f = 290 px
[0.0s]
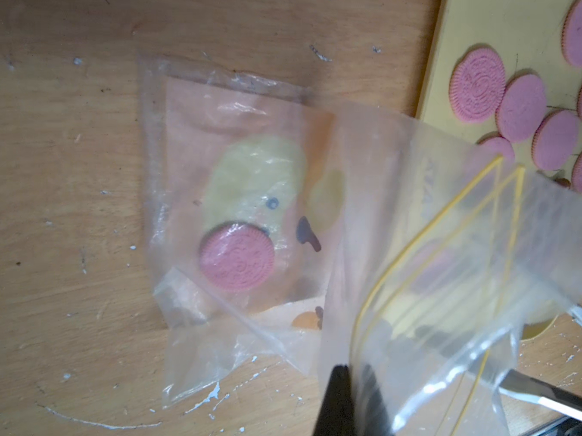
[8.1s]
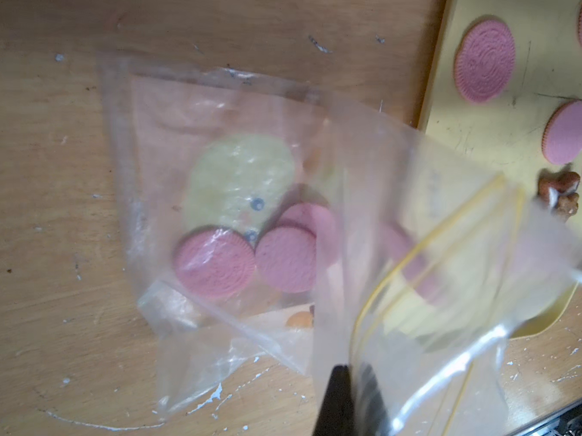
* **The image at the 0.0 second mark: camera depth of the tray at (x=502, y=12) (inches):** 6.3
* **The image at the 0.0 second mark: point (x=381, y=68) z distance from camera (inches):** 6.4
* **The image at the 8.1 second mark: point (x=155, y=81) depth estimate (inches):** 5.6
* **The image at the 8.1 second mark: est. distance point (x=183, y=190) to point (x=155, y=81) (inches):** 1.9
